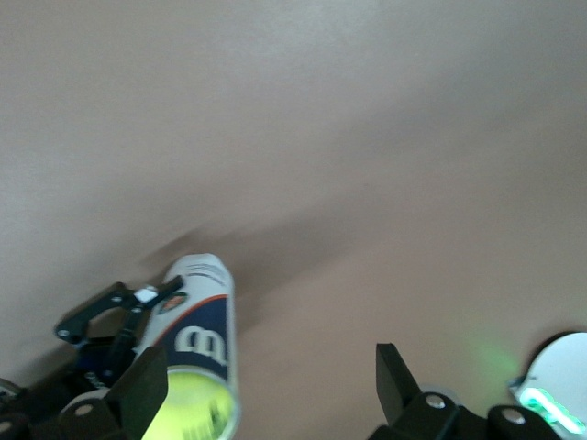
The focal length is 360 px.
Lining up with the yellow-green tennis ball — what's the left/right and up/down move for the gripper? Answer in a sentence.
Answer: In the plane perpendicular to the gripper's axis, the tool must move to align with the yellow-green tennis ball by 5.1 cm to the left and 6.5 cm down.
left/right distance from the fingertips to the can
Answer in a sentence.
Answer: The side-to-side move that centers the gripper on the can is 6.9 cm to the left.
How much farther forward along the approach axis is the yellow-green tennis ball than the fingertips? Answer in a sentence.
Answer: For the fingertips to be even with the yellow-green tennis ball, the arm must advance 5.0 cm.
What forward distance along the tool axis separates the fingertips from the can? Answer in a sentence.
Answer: The approach depth from the fingertips to the can is about 10.4 cm.
